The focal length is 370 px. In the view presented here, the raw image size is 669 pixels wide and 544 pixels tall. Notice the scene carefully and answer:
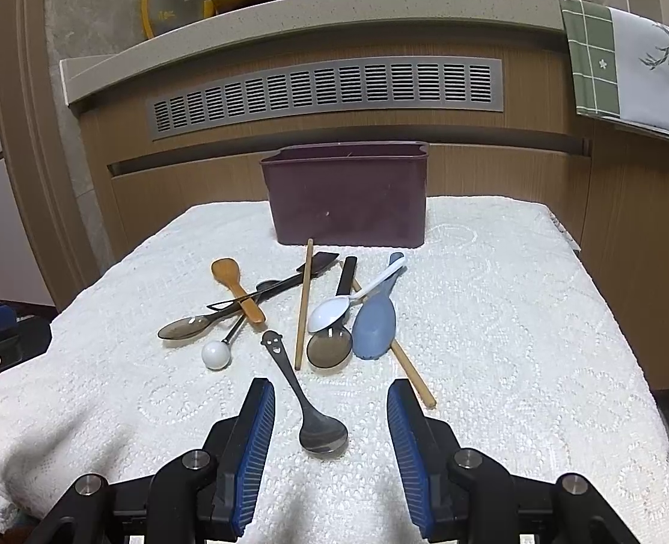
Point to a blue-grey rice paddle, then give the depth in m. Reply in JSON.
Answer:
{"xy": [377, 325], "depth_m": 0.271}

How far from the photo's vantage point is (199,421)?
0.715 feet

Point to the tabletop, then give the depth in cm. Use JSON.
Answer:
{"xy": [542, 307], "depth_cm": 28.7}

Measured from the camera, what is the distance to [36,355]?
0.131 meters

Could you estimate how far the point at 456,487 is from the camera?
2.69 inches

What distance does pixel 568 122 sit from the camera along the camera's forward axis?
43.5cm

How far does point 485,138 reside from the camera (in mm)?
490

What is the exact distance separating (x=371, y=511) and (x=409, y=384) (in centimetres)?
9.6

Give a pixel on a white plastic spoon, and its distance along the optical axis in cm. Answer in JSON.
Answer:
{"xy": [338, 313], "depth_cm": 28.6}

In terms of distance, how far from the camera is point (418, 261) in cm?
37.7

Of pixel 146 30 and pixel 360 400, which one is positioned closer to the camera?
pixel 360 400

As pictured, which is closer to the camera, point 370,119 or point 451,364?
point 451,364

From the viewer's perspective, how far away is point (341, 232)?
418mm

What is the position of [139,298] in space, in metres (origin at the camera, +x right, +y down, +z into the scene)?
(-0.215, 0.027, 0.367)

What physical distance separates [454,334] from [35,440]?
34.3 cm

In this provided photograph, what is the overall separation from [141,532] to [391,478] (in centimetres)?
14.6

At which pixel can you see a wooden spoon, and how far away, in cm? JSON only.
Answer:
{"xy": [238, 289], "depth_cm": 34.4}

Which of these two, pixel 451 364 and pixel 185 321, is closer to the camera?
pixel 451 364

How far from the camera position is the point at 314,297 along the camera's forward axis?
13.32 inches

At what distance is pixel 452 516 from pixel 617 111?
1.829ft

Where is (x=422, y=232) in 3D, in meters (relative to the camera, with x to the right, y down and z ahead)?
(0.097, -0.044, 0.402)

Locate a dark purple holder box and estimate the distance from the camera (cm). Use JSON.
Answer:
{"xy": [347, 198], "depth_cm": 39.5}
